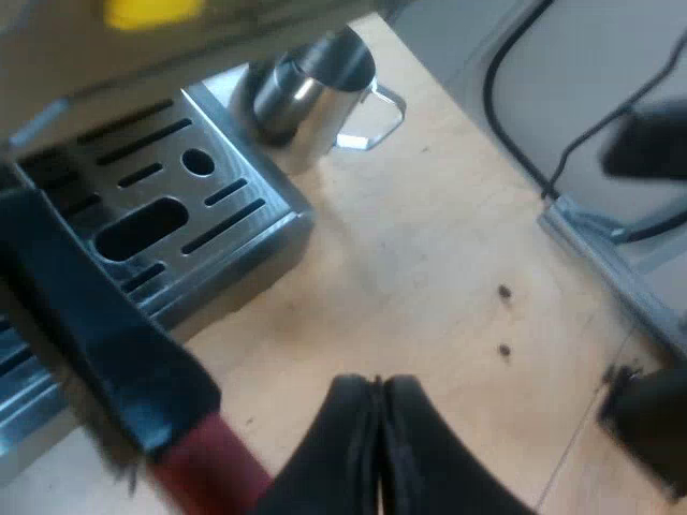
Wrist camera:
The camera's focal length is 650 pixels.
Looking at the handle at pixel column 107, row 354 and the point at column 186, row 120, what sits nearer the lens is the handle at pixel column 107, row 354.
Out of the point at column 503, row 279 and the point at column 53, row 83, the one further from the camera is the point at column 503, row 279.
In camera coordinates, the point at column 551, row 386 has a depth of 51.9 centimeters.
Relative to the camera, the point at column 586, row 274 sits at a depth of 62.2 centimeters.
